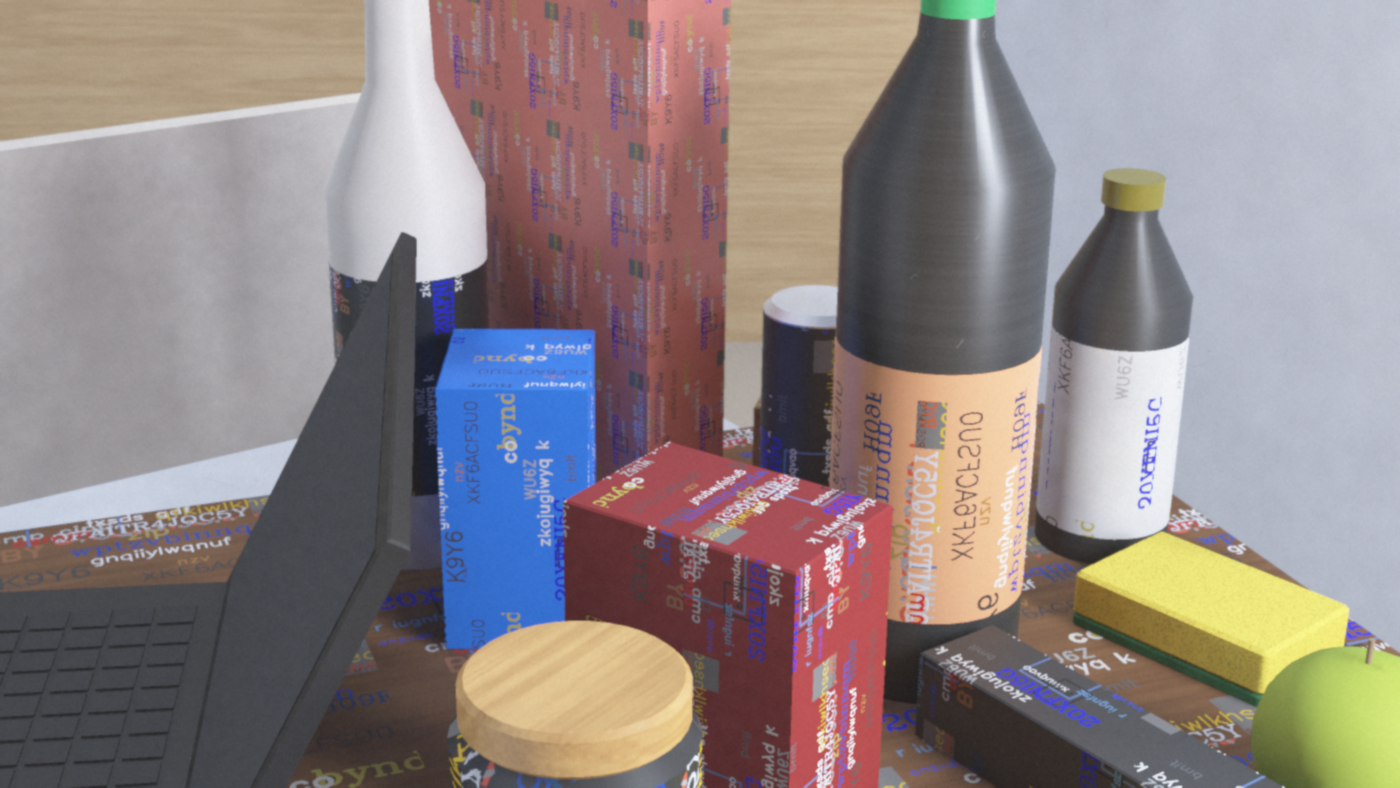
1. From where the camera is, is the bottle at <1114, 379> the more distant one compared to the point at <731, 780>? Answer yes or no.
Yes.
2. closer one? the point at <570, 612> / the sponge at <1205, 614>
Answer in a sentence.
Between the point at <570, 612> and the sponge at <1205, 614>, the one more in the foreground is the point at <570, 612>.
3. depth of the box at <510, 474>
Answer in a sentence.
The picture puts the box at <510, 474> at a depth of 879 mm.
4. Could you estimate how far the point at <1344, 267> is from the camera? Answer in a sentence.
The z-distance from the camera to the point at <1344, 267> is 1159 mm.
